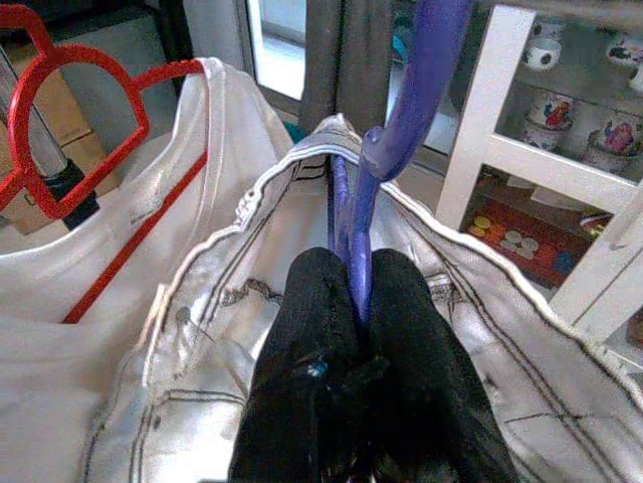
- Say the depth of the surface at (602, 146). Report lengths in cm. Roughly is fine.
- ~73 centimeters
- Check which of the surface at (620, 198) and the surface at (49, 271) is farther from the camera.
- the surface at (620, 198)
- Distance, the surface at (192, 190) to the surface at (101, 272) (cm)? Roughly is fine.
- ~9 centimeters
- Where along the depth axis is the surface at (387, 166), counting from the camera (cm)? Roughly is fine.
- ~6 centimeters
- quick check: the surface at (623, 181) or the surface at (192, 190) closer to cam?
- the surface at (192, 190)
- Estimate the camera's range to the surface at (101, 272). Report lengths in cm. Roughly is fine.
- ~23 centimeters
